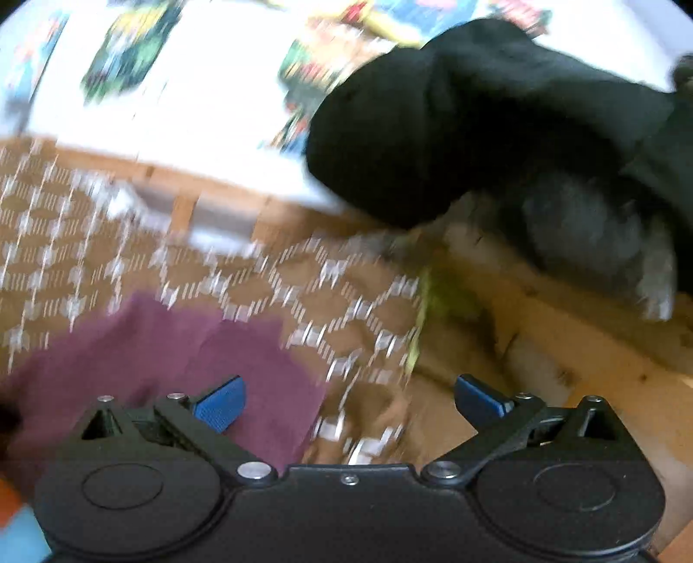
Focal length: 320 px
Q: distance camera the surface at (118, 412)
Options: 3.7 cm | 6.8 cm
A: 6.8 cm
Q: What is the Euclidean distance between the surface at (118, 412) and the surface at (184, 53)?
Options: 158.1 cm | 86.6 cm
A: 86.6 cm
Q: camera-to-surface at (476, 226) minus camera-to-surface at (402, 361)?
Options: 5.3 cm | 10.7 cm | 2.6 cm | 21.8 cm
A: 10.7 cm
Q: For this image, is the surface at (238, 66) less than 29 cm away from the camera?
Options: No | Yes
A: No
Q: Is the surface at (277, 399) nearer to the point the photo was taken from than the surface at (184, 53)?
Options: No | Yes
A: Yes
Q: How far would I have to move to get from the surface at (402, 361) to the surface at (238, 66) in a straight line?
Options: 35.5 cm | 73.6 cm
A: 73.6 cm
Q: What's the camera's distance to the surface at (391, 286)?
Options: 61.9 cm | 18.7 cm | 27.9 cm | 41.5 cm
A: 41.5 cm
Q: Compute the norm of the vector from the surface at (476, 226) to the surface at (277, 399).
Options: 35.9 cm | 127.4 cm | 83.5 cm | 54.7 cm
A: 35.9 cm
